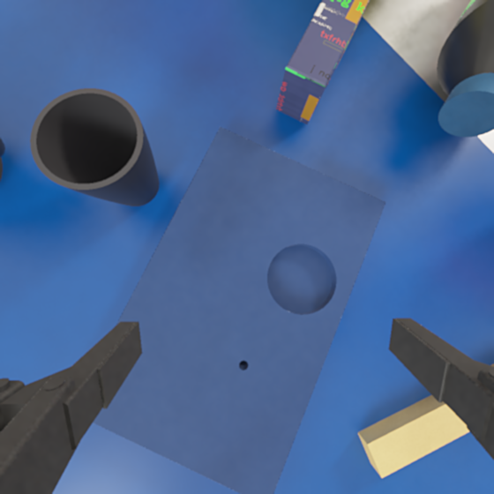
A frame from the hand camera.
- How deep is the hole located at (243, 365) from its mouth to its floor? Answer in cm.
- 0.8 cm
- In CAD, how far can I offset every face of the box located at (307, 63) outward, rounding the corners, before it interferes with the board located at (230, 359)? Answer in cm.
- 3.4 cm
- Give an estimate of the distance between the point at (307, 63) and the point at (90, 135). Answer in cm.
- 12.4 cm
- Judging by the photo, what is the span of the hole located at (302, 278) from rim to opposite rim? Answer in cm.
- 4.2 cm
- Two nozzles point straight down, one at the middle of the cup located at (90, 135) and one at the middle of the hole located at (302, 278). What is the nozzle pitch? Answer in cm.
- 12.0 cm
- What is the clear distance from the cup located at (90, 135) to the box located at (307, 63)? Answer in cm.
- 8.5 cm
